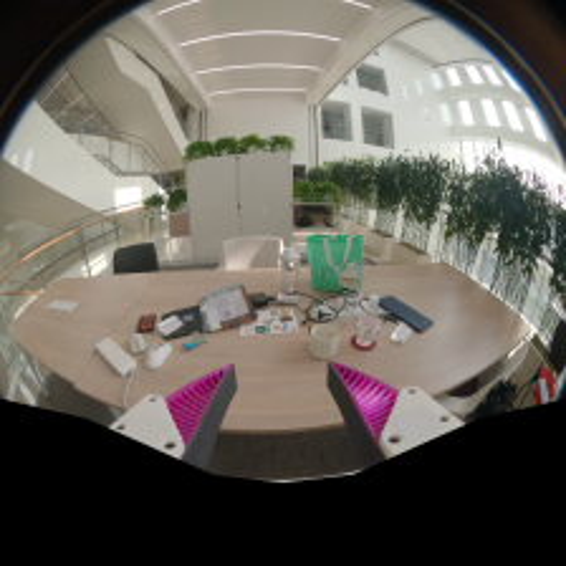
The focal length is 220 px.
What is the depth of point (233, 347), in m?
0.68
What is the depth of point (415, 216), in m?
2.75
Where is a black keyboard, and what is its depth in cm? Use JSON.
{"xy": [418, 322], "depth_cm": 74.4}
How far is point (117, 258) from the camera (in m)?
1.48
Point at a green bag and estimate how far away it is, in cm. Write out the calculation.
Pixel: (334, 261)
Edges: (309, 262), (362, 262)
Apparent size = 362 - 309 = 53 px
Real size ~ 24.0 cm
Distance from the camera = focal length * real size / apparent size = 220 * 24.0 / 53 = 99.6 cm
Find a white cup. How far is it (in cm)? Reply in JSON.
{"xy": [322, 342], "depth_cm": 59.9}
